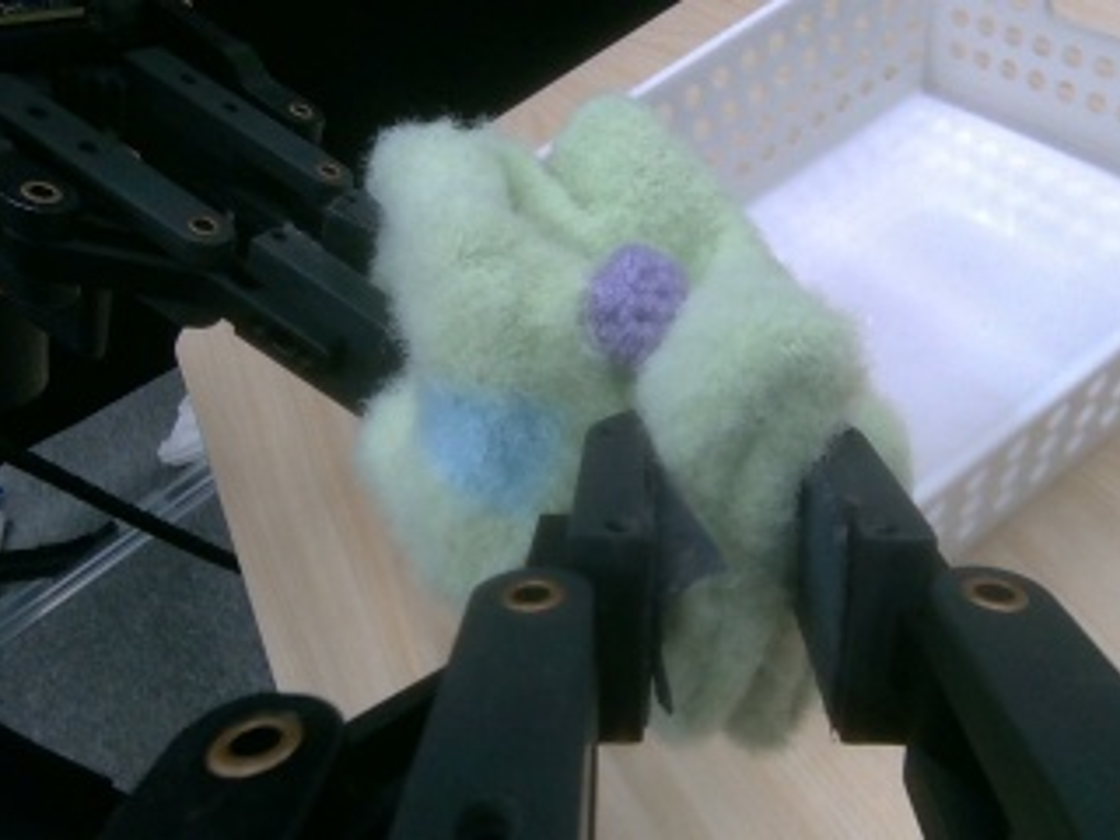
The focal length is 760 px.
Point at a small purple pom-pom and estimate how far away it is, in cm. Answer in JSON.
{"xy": [638, 285], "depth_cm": 9.5}
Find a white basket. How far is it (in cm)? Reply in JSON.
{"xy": [1051, 194], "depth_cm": 31.8}
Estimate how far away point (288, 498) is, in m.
0.351
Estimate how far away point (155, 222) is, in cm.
12.6
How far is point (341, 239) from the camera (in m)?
0.158
